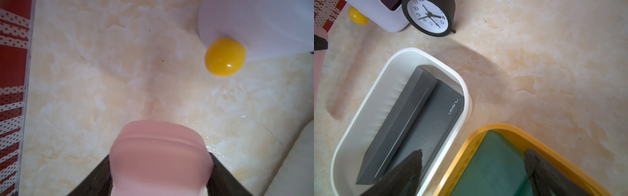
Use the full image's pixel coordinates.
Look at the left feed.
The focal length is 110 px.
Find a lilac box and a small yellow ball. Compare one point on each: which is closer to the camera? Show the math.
Lilac box: pixel (254, 25), depth ≈ 6.4 cm
Small yellow ball: pixel (225, 57), depth ≈ 8.7 cm
Compare the depths: 6.4 < 8.7
Closer to the camera: lilac box
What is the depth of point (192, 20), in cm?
14.2
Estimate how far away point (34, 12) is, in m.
0.147
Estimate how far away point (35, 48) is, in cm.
15.6
